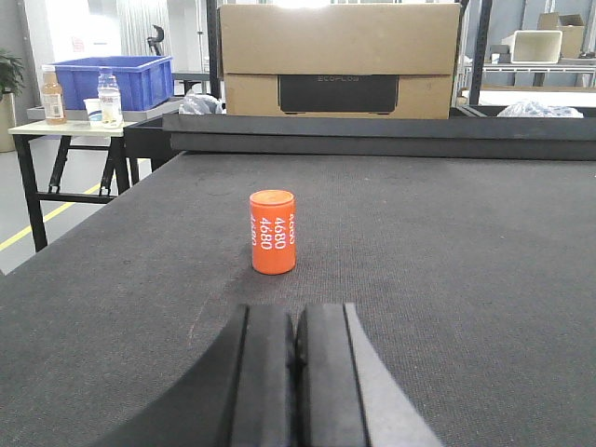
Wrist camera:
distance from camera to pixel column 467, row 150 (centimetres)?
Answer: about 91.9 cm
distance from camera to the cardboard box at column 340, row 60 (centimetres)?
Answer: about 91.3 cm
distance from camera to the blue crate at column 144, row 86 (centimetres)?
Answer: about 143.7 cm
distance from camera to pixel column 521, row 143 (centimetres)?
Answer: about 91.0 cm
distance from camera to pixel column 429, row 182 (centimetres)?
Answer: about 76.9 cm
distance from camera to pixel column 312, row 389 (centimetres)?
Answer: about 8.1 cm
